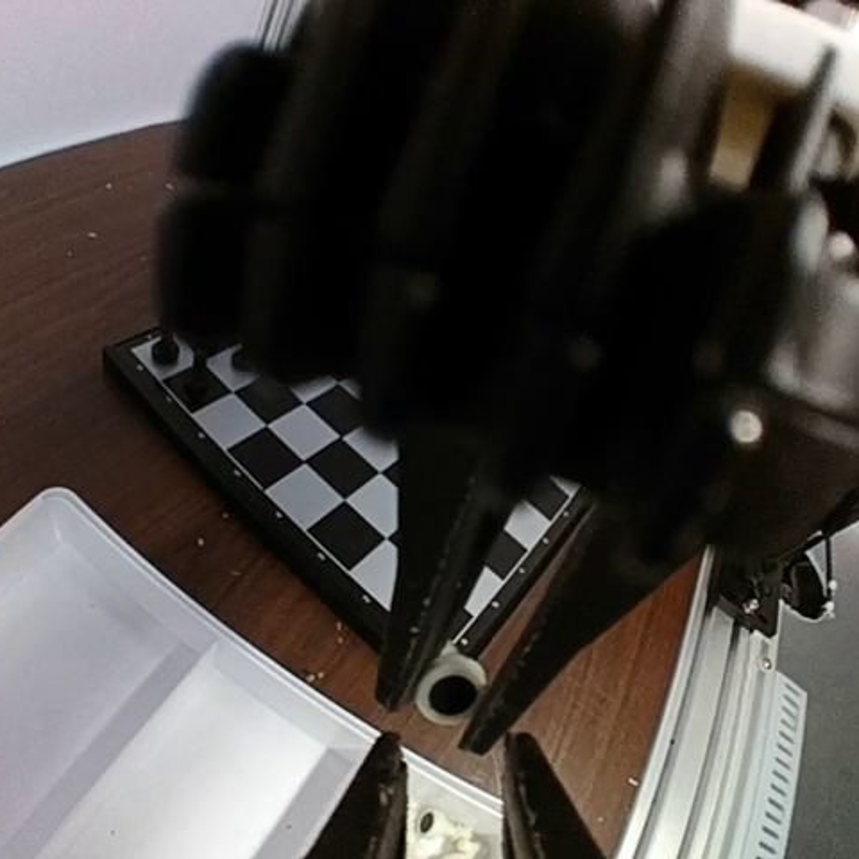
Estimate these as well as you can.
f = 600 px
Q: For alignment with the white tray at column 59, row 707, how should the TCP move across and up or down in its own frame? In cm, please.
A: left 17.1 cm, then down 10.1 cm
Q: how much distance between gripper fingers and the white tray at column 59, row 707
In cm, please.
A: about 21.3 cm
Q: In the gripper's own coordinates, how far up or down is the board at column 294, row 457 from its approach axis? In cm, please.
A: down 5.5 cm
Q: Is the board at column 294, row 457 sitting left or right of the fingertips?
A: left
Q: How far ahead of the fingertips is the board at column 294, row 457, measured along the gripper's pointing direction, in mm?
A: about 236 mm
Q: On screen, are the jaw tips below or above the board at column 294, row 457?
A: below
